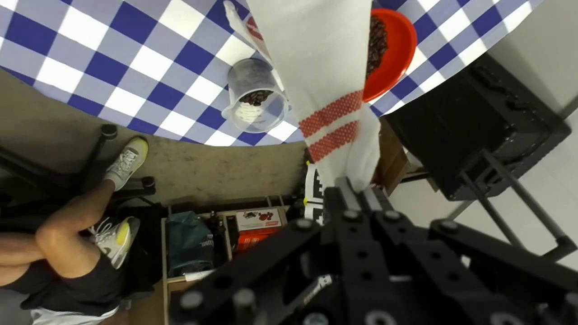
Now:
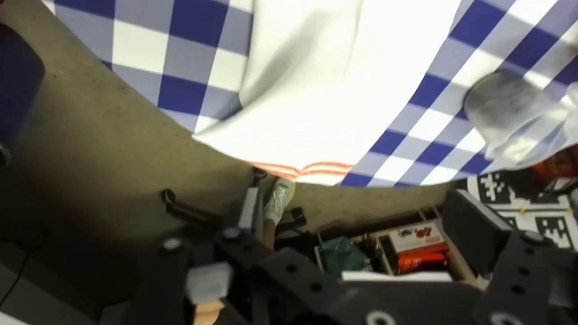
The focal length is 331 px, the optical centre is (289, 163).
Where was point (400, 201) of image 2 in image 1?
[252, 186]
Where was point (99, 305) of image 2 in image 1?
out of view
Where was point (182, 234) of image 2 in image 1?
[7, 187]
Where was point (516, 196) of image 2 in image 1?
hidden
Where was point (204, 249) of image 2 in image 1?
on the gripper
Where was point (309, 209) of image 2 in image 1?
[162, 180]
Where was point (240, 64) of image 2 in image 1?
out of view
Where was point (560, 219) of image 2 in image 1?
hidden
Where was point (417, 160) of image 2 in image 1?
[197, 121]
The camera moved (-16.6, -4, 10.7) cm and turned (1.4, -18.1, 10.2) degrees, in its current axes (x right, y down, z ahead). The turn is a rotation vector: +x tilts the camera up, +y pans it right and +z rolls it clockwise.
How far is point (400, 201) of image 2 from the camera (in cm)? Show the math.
Same point in image 1: (252, 186)
Lens distortion: small
Without the rotation = (252, 186) rotated by (-1.4, 18.1, -10.2) degrees = (363, 191)
Disparity in x = 363 - 400 = -37 px
Pixels from centre = 363 - 289 = 74 px
Depth = (focal length * move right - pixels from centre * move ahead) / disparity = (331 * (-16.6) - 74 * 10.7) / (-37) = (-5494.6 - 791.8) / (-37) = -6286.4 / (-37) = 169.9 cm
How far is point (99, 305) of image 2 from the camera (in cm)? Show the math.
Same point in image 1: out of view, so can't triangulate
Depth by eye: about 224.0 cm
